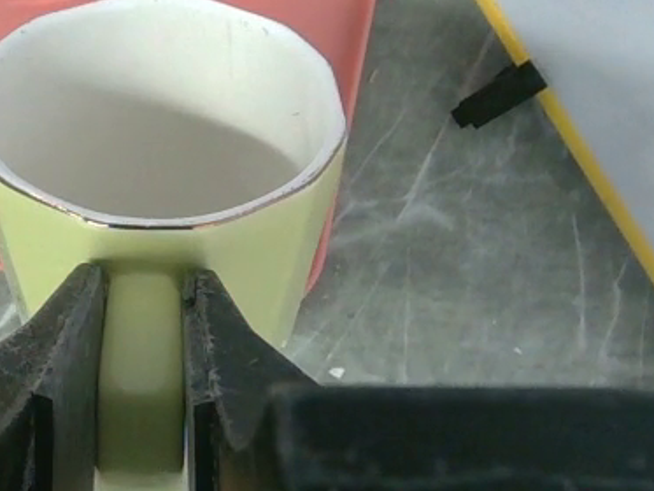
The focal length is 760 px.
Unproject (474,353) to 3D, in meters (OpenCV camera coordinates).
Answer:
(0.058, 0.044, 0.333)

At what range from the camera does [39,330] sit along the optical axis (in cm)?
10.3

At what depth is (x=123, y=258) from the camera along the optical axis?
0.138 metres

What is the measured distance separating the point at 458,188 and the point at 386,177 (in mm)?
31

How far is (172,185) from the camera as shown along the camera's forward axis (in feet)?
0.622

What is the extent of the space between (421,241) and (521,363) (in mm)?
64

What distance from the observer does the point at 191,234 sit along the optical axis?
137mm

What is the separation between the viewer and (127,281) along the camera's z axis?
13.4 cm

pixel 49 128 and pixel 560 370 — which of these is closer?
pixel 49 128

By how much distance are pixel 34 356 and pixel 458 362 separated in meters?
0.257

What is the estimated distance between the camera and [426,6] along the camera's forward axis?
13.42 inches

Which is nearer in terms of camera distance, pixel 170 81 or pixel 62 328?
pixel 62 328

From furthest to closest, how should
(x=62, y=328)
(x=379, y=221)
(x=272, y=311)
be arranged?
(x=379, y=221), (x=272, y=311), (x=62, y=328)

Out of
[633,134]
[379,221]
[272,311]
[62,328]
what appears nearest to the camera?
[62,328]

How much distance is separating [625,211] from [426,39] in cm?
10.5

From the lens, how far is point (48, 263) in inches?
5.67

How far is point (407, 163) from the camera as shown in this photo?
0.334 m

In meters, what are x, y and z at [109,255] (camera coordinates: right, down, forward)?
(-0.040, 0.002, 0.137)

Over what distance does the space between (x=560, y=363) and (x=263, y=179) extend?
0.201 m

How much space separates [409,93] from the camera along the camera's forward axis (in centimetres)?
33.6

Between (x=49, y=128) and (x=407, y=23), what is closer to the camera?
(x=49, y=128)

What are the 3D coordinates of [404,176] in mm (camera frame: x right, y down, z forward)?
(31, -30, 333)
